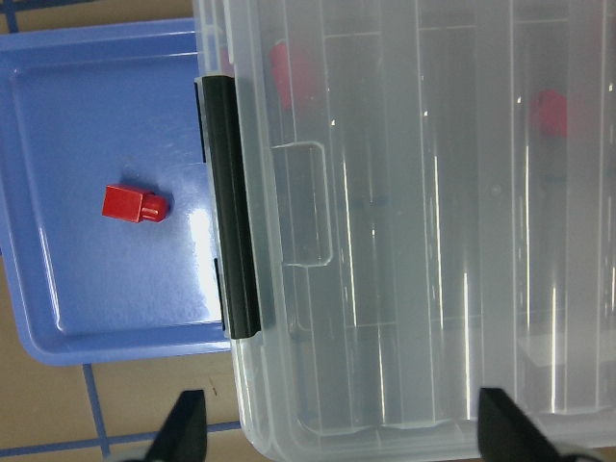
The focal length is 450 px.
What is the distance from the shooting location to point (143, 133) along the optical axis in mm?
454

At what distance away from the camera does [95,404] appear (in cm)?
50.3

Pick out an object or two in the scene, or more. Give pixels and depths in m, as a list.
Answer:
- latch (236, 207): 0.298 m

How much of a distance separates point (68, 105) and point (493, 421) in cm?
47.1

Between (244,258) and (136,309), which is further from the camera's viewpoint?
(136,309)

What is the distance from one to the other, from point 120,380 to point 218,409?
11.3 centimetres

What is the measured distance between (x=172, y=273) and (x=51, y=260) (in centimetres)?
12.8

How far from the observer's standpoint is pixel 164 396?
50.2 cm

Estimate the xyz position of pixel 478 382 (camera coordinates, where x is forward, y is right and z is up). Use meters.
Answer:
(0.315, 0.118, -0.108)

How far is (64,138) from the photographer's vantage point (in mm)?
453

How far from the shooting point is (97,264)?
475mm

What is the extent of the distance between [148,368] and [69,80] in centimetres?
31.4

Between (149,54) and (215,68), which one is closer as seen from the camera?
(215,68)

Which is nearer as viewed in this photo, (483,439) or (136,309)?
(483,439)

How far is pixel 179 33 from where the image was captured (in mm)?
415

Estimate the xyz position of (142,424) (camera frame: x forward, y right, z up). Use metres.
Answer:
(0.508, -0.194, -0.223)

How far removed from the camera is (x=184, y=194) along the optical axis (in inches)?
18.31

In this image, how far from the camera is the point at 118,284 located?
479 mm
